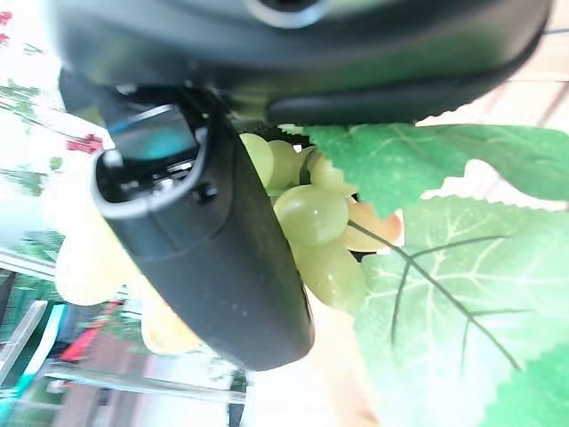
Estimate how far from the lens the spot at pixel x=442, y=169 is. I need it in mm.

74mm.

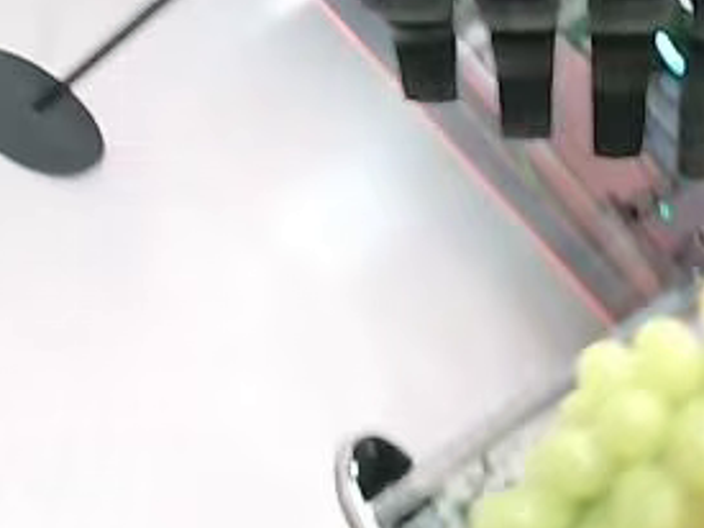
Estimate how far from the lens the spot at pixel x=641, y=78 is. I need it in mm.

129mm.

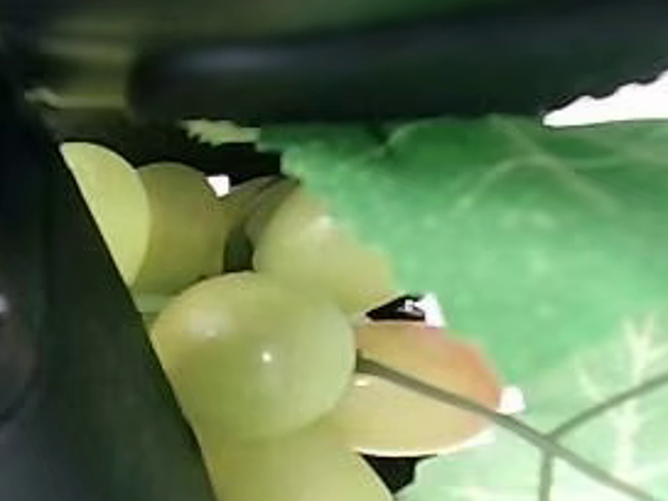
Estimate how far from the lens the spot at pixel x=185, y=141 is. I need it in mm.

114mm.

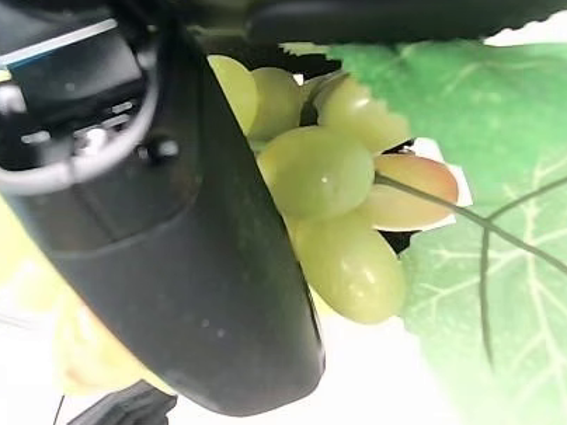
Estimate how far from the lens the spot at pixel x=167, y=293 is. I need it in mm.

71mm.

